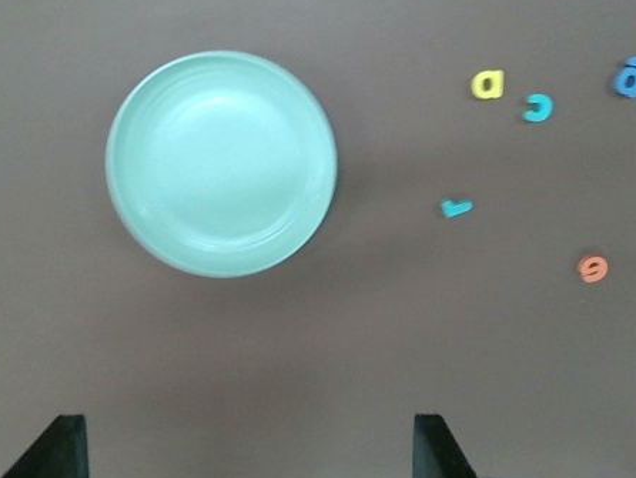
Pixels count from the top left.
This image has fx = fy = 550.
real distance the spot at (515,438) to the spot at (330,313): 0.248 meters.
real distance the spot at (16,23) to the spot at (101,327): 0.287 meters.
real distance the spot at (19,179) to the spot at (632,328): 0.615 meters.
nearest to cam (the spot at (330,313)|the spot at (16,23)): The spot at (16,23).
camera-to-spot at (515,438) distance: 0.605 meters.
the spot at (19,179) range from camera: 0.486 meters.
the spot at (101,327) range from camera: 0.533 meters.
